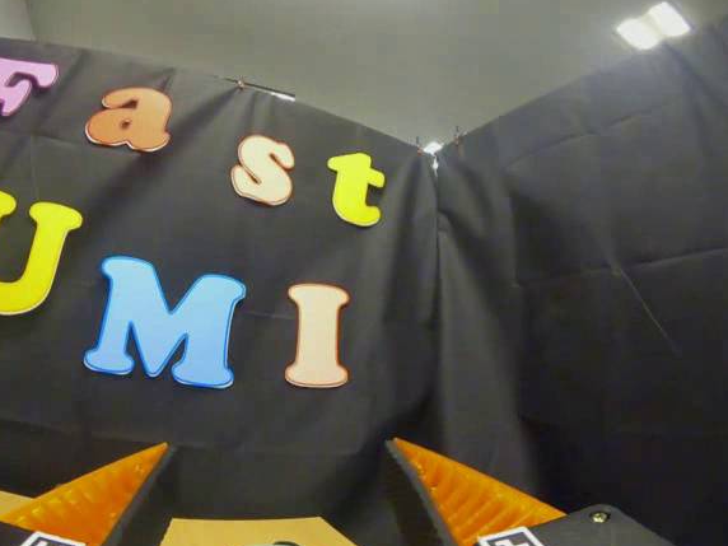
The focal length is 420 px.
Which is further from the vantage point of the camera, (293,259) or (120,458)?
(293,259)

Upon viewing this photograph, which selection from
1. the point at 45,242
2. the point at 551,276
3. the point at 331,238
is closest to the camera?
the point at 45,242

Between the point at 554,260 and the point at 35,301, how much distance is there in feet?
4.042

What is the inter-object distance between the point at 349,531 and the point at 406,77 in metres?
2.699

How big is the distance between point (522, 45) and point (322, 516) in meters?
2.660

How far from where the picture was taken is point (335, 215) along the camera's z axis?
118.9 cm

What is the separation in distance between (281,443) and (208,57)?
2657mm

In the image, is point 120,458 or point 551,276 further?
point 551,276

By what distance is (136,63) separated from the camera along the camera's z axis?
936 millimetres

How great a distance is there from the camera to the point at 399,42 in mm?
2121

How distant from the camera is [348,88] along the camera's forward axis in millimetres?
2574

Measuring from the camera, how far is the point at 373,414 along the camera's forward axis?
3.306ft

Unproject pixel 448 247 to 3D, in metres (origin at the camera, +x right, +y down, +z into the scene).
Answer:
(0.265, -0.087, 1.258)

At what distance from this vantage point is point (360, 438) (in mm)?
966

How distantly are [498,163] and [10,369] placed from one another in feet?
4.870

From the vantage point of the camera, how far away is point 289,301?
102.6 cm

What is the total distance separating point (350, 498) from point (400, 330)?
1.736 feet

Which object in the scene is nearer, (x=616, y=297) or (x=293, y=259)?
(x=616, y=297)

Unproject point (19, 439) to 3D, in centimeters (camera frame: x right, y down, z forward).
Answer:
(-72.7, 43.2, 59.1)

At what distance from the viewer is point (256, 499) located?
2.662ft

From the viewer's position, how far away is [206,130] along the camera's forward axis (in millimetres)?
1053

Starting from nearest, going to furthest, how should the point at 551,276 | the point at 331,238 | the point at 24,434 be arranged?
1. the point at 24,434
2. the point at 551,276
3. the point at 331,238

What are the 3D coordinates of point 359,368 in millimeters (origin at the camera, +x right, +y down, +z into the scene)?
(-5, 279, 1046)
